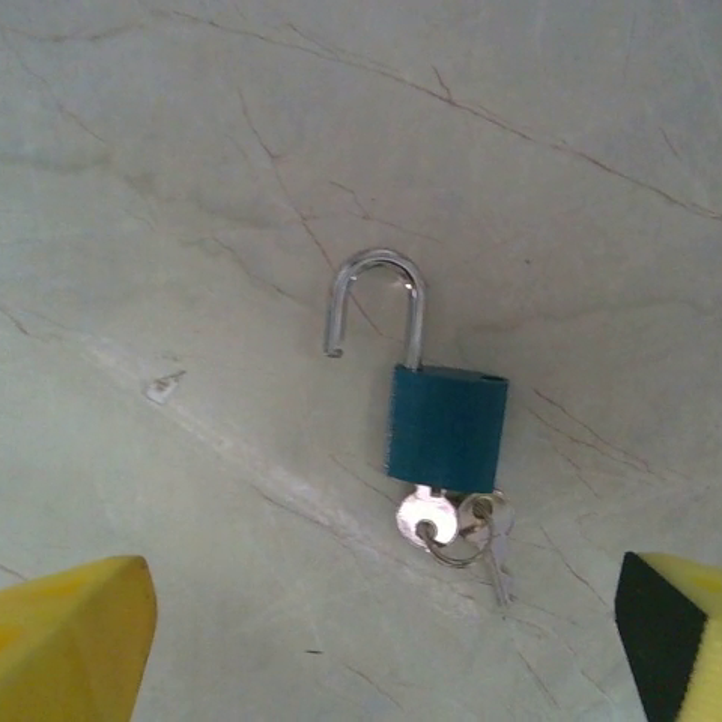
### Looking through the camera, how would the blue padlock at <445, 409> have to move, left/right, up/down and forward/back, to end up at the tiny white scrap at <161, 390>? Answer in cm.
6.6 cm left / 0.3 cm up / 1.9 cm forward

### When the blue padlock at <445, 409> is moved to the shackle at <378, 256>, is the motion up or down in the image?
Up

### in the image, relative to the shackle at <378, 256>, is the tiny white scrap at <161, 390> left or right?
Left

